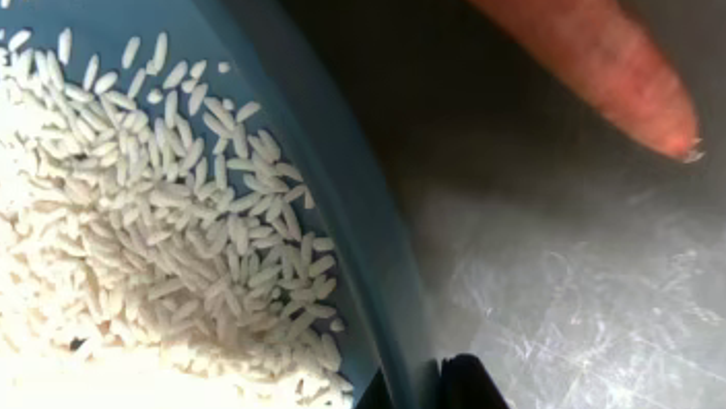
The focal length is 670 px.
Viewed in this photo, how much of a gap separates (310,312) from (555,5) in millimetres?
75

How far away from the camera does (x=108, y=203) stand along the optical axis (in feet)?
0.460

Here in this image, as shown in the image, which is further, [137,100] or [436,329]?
[436,329]

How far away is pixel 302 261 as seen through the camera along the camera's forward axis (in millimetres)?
129

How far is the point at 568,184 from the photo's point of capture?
0.147 metres

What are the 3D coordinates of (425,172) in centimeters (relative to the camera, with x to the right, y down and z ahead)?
(1.5, -0.8, 15.6)

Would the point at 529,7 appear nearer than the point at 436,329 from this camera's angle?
Yes

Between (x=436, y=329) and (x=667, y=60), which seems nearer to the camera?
(x=667, y=60)

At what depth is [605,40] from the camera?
0.123 m

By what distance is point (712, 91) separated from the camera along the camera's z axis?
0.134m

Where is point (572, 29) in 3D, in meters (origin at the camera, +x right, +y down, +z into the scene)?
(0.040, -0.033, 0.123)

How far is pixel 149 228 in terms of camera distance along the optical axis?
0.455 feet

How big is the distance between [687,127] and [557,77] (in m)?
0.027

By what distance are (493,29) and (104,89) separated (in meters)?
0.082

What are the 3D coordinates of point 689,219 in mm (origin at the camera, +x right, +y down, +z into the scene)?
(72, 3, 141)

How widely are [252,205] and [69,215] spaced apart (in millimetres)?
41

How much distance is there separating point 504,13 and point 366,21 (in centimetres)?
3.8

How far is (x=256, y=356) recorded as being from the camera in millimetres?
138

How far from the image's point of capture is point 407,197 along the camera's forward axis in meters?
0.159

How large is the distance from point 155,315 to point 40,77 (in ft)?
0.175

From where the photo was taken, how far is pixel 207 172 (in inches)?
5.21
